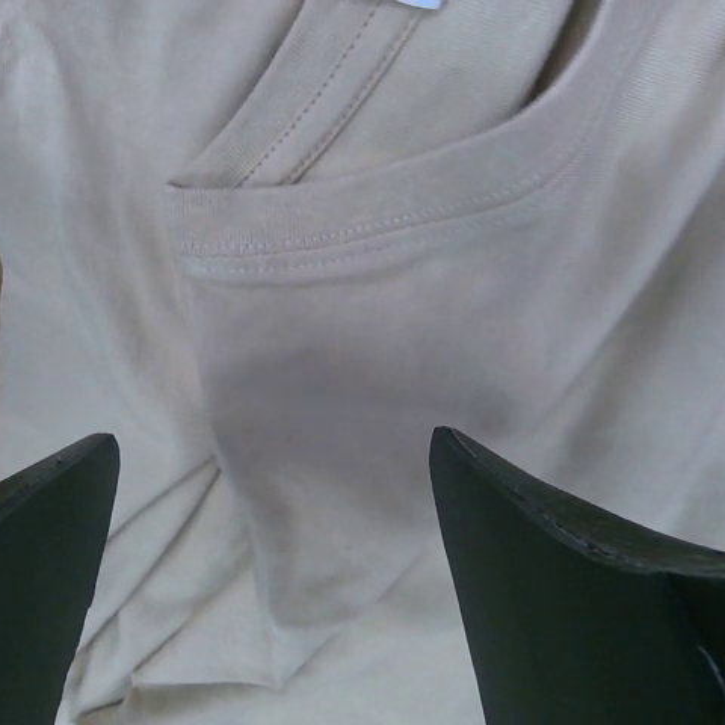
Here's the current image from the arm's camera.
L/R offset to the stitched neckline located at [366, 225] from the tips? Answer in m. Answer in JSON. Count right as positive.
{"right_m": 0.027}

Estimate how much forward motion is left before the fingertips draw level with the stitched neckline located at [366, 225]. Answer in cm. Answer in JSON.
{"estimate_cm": 6.1}

